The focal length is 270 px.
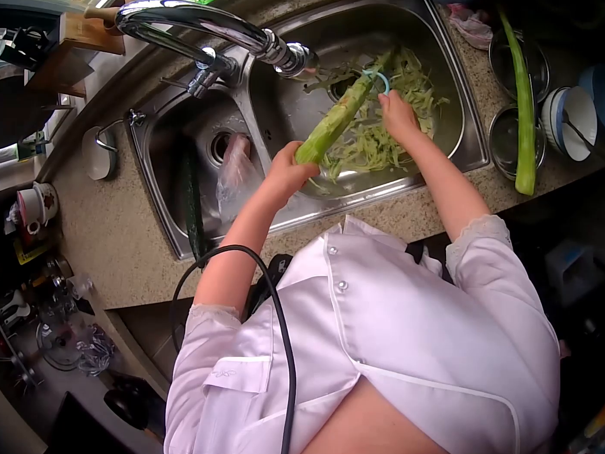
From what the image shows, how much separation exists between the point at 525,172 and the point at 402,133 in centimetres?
24.3

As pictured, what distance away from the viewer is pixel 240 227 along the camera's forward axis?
38.6cm

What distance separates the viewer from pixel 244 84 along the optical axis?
1.648 feet

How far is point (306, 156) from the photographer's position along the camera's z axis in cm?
42.8

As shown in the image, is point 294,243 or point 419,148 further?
point 294,243

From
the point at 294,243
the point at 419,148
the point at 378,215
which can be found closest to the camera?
the point at 419,148

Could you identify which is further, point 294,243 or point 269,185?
point 294,243

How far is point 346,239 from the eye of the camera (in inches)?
14.53

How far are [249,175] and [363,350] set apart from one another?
1.774ft

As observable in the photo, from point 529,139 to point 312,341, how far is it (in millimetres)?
471

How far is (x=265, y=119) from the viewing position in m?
0.649

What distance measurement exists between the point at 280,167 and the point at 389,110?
23.7 cm

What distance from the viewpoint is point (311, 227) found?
0.546 meters

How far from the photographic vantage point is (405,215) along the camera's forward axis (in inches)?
19.56

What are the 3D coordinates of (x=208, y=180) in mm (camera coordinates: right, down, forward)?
(-278, -132, 741)

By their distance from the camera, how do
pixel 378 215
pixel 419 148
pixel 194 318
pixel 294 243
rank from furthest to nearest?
pixel 294 243
pixel 378 215
pixel 419 148
pixel 194 318

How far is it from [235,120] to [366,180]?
1.280 ft

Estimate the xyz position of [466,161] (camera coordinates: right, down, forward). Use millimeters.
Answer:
(374, -147, 512)

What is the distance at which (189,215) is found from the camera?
2.063 feet

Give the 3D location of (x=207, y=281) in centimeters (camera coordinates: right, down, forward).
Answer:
(-14.1, 8.2, 37.2)

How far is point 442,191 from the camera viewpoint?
36.7 centimetres

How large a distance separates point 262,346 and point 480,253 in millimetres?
260
